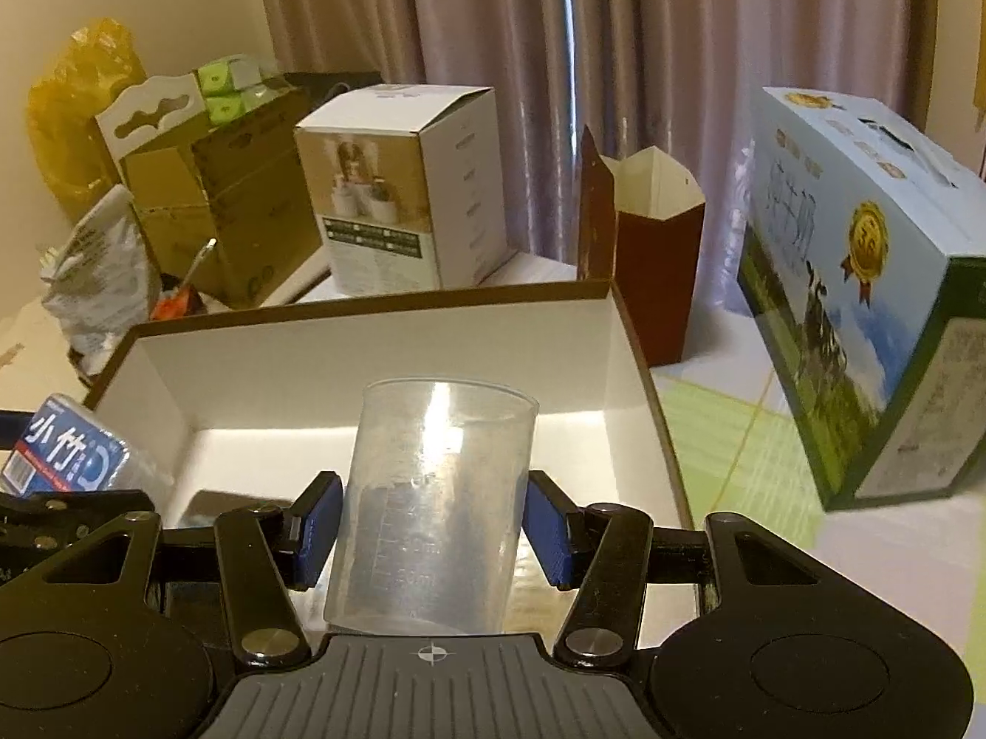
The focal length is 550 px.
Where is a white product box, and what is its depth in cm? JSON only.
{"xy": [404, 186], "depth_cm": 42.8}
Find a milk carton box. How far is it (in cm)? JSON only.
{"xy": [877, 311], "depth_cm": 23.5}
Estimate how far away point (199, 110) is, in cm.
129.8
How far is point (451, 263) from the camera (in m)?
0.48
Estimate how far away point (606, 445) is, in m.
0.37
